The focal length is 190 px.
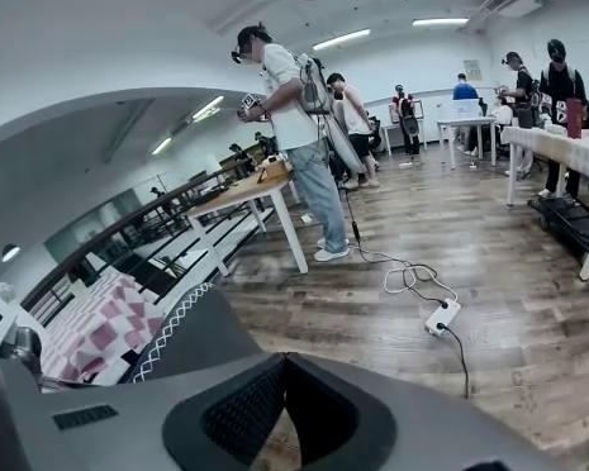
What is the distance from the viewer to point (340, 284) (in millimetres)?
1256

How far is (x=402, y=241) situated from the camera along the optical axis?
144.5 cm

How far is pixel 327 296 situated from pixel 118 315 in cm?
109.5

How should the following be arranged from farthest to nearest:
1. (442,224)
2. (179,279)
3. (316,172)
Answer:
(179,279) → (442,224) → (316,172)

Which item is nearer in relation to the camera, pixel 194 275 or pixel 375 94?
pixel 194 275

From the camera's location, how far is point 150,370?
0.10 m

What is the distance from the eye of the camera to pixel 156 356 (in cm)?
11.2

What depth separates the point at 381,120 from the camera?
15.513 ft

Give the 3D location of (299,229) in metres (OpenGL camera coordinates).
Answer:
(0.060, 0.068, -2.253)

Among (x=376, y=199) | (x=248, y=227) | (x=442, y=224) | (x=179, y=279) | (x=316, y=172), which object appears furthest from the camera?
(x=248, y=227)

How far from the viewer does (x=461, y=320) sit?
2.395ft

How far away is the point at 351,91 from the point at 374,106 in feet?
11.65

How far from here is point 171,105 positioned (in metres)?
4.03

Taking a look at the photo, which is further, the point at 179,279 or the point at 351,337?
the point at 179,279

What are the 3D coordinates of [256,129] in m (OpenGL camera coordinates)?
(-1.163, 3.349, -5.654)

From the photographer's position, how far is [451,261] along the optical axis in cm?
108.0

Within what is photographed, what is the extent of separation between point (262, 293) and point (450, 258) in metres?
1.39

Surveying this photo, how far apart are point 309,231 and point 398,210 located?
0.99 meters

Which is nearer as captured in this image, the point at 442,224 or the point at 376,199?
the point at 442,224

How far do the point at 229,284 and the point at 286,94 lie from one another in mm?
1558

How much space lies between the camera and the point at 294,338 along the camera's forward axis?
3.234ft

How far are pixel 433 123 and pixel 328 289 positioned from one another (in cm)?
557.3

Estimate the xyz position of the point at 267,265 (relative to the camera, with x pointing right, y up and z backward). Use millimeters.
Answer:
(-252, -281, -1781)
